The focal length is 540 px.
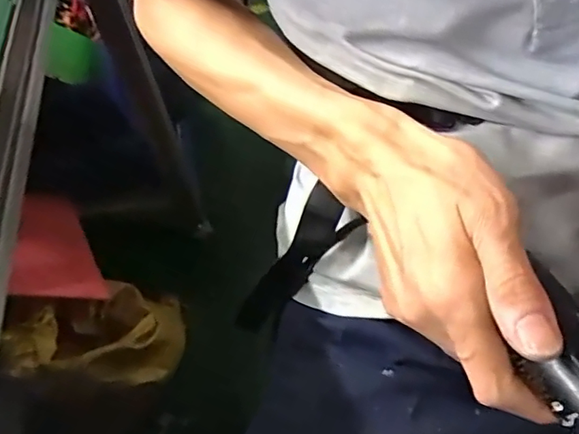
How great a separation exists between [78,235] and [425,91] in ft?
2.480

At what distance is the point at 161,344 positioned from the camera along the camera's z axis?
925 mm

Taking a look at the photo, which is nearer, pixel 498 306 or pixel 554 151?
pixel 498 306

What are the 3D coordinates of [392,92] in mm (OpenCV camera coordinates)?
(62, -74, 319)

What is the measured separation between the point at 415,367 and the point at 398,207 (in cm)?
16.7

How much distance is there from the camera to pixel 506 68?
0.286 metres

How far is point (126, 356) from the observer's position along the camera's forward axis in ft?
2.846

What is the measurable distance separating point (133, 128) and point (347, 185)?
66.5cm

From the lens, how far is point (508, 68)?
0.286 metres

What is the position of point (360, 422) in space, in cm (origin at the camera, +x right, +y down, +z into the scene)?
(4.8, 13.9, 35.9)

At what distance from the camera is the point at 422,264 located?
0.226m

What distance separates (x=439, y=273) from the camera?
219mm

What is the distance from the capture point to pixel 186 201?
1124 millimetres

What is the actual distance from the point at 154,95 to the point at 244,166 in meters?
0.351

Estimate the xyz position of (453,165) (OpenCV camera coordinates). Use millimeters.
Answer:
(73, -23, 236)

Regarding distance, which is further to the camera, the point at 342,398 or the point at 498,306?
the point at 342,398

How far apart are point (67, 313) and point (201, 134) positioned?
0.428 metres

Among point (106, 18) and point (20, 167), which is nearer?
point (20, 167)

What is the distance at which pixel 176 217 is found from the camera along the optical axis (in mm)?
1108

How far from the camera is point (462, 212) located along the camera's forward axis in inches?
8.52

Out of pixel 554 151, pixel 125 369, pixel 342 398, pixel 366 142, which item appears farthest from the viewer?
pixel 125 369

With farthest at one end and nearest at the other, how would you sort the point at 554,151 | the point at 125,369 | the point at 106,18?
1. the point at 125,369
2. the point at 106,18
3. the point at 554,151

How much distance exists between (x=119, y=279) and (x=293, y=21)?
0.769 m
